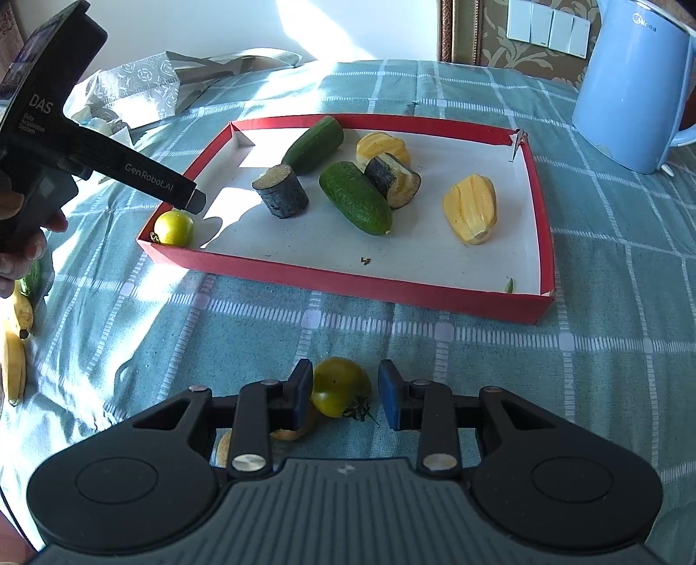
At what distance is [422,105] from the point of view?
1.165ft

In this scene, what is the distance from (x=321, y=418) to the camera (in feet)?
0.597

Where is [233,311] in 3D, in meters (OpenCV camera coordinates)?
(-0.081, 0.016, 0.229)

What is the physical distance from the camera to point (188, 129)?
1.316 ft

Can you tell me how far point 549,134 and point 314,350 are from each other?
1.215 feet

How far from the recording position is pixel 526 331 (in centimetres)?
19.4

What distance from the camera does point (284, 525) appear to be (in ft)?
0.133

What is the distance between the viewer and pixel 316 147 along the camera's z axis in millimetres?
282

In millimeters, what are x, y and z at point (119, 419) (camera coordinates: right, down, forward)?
(-168, 96, 185)

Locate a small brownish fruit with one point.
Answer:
(287, 434)

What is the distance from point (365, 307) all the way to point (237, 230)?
0.132 meters

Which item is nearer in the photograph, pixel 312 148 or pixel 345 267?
pixel 345 267

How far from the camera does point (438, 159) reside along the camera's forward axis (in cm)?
28.4

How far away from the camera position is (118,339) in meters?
0.224

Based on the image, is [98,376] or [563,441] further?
[98,376]

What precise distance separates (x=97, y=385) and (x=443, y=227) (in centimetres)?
31.0

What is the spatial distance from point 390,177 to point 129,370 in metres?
0.252

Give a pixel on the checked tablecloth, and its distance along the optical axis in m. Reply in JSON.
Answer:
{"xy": [609, 357], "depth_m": 0.172}
